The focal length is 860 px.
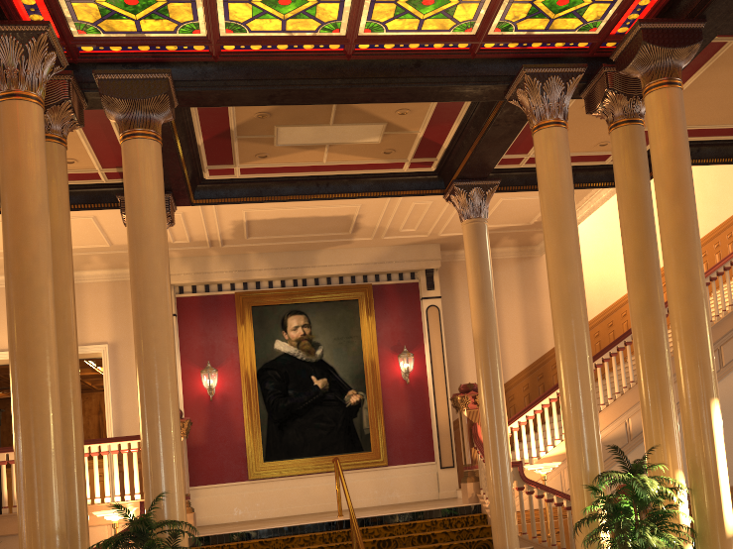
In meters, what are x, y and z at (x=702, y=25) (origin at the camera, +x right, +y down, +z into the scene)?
(3.03, -2.25, 8.06)

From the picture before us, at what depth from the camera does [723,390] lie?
13.1 meters

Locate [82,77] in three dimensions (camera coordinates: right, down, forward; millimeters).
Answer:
(-2621, -1772, 8526)

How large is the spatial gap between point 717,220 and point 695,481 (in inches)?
469

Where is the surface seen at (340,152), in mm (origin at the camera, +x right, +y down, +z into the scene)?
(-333, -1519, 11316)

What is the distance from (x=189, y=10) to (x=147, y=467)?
3.93 meters

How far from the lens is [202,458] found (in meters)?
15.4

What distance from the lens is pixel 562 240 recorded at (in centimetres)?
846

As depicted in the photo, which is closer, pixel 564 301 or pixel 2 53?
pixel 2 53

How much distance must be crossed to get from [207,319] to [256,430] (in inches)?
87.6

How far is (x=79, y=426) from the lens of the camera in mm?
7636

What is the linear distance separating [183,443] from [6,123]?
5820mm

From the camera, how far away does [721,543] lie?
278 inches

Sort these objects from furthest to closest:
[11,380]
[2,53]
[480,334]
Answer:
[480,334] → [2,53] → [11,380]

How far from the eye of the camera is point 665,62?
806cm

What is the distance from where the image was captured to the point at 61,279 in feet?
25.8

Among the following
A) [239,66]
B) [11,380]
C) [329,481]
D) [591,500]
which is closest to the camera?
[11,380]

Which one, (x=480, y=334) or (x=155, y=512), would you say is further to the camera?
(x=480, y=334)

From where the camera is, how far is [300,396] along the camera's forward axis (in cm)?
1584

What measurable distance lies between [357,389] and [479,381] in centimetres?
496

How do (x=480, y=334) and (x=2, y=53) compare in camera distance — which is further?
(x=480, y=334)

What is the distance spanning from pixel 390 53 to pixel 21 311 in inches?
166

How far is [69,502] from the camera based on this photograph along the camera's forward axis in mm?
7374
